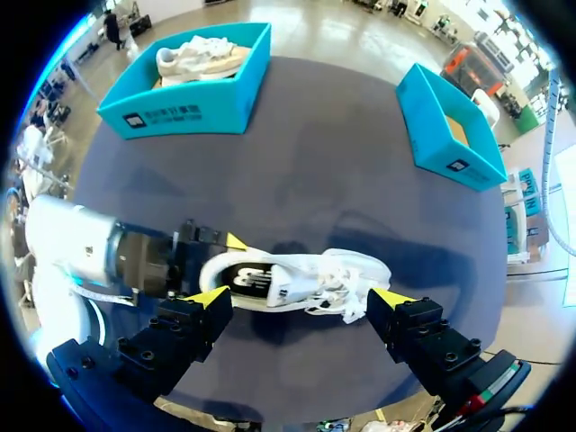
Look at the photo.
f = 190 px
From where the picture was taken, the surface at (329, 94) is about 40.0 centimetres away.
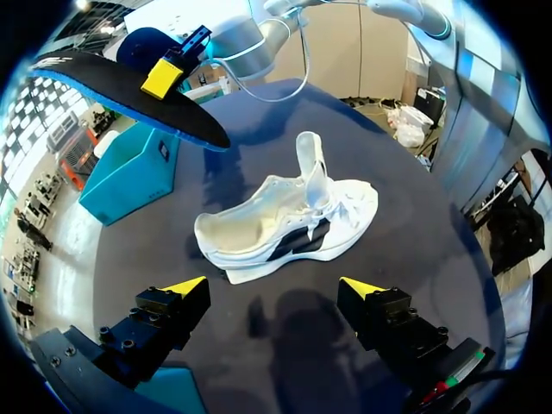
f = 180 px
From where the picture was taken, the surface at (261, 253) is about 21.6 centimetres away.
